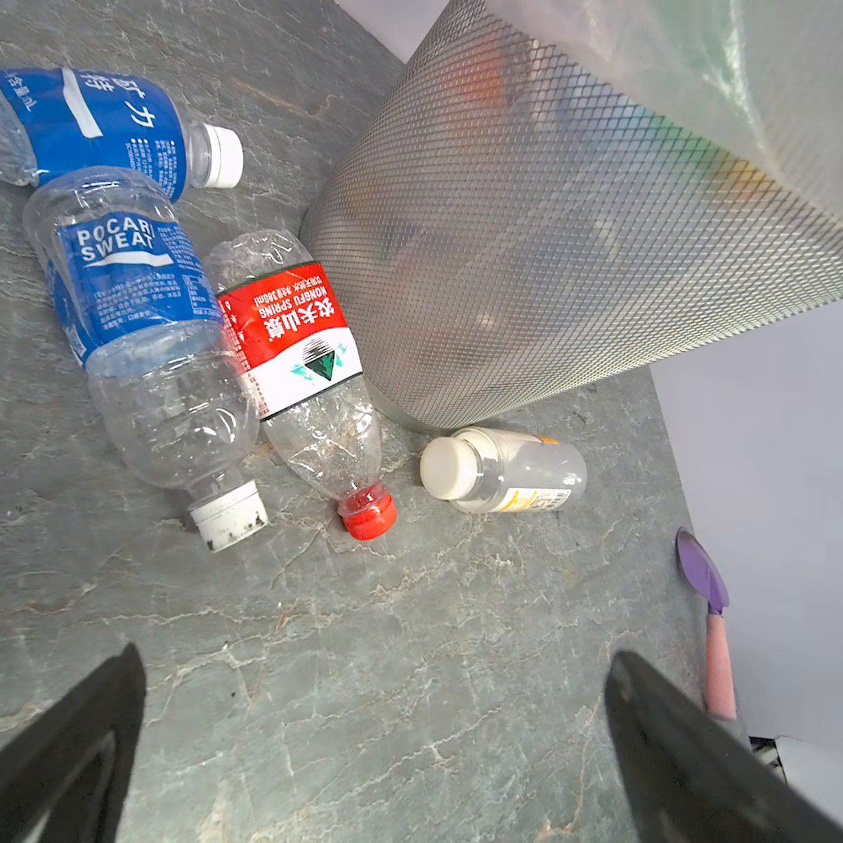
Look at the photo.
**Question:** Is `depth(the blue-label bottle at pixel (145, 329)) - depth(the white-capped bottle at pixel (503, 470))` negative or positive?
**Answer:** negative

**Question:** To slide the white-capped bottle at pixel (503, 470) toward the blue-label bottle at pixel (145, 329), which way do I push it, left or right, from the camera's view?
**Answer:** left

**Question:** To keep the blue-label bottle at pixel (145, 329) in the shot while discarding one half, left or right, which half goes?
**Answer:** right

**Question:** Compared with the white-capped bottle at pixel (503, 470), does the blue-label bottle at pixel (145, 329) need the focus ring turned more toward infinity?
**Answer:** no

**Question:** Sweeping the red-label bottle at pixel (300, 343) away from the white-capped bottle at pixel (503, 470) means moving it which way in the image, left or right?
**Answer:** left

